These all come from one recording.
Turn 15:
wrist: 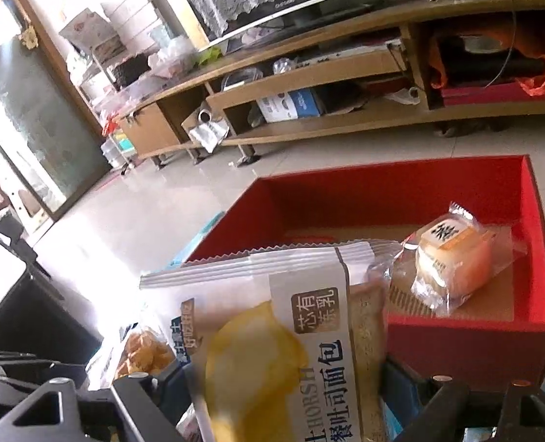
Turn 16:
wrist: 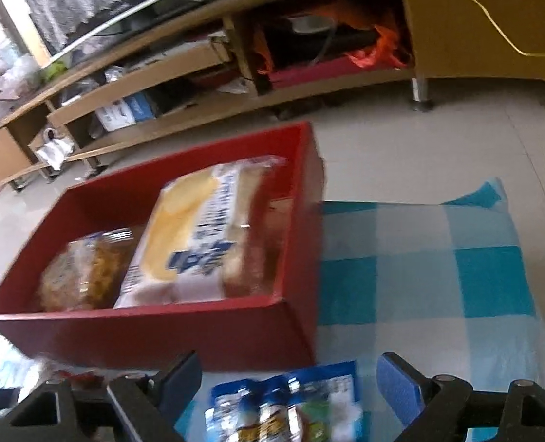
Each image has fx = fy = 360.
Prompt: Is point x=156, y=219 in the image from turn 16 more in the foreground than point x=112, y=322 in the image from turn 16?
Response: no

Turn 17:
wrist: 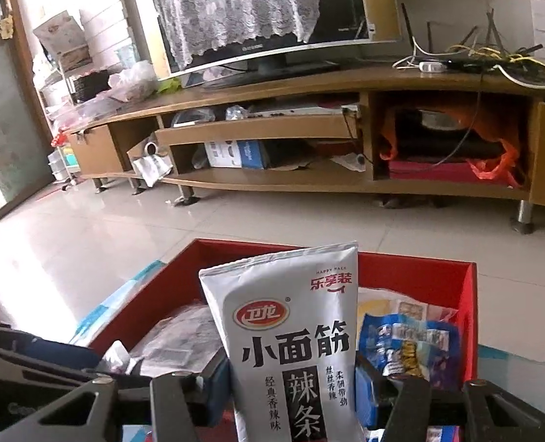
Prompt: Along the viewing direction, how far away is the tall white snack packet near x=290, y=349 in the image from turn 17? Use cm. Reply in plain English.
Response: Its depth is about 12.8 cm.

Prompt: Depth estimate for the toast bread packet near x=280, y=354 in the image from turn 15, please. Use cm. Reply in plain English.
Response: Approximately 10.2 cm.

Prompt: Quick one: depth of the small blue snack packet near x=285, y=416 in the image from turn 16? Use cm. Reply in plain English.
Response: About 17.1 cm from the camera.

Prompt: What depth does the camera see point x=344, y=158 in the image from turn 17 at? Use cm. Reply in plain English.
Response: Approximately 105.1 cm.

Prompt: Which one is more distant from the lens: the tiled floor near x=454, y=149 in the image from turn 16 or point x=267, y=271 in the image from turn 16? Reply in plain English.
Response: The farther one is the tiled floor near x=454, y=149 in the image from turn 16.

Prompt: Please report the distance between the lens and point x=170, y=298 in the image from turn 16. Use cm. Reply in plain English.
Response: 20.3 cm, roughly.

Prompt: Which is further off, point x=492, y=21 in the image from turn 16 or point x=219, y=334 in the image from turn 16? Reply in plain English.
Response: My answer is point x=492, y=21 in the image from turn 16.

